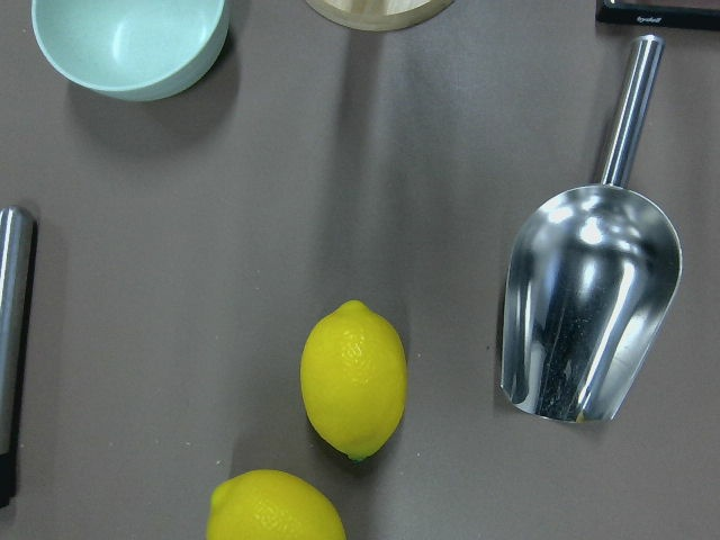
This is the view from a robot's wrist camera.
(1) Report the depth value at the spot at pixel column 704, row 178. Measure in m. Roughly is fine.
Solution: about 0.35 meters
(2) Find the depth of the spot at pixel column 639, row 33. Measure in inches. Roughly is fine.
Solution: about 14 inches
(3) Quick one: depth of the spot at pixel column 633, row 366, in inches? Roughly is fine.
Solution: about 12 inches
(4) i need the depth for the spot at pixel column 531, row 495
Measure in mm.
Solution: about 331 millimeters
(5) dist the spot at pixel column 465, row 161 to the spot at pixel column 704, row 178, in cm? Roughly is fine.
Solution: about 16 centimeters
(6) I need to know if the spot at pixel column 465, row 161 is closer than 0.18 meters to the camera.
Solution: nope
